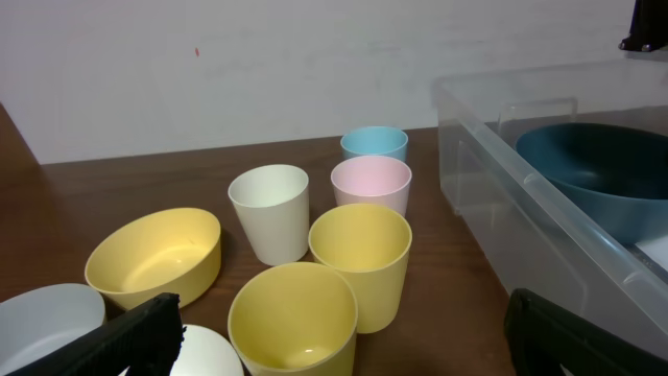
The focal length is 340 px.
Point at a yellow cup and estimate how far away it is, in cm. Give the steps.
Pixel: (360, 235)
Opposite edges: (341, 206), (398, 303)
Span in the image = sqrt((398 - 341)^2 + (303 - 206)^2) = 113 px
True span: about 8.9 cm
Distance = focal length * true span / span in the image = 340 * 8.9 / 113 = 26.8 cm
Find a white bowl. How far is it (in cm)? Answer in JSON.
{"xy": [54, 313], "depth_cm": 28.9}
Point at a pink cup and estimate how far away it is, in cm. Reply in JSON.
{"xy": [372, 178], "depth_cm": 35.6}
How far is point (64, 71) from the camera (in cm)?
54.2
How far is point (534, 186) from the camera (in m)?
0.197
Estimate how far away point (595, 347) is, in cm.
6.3
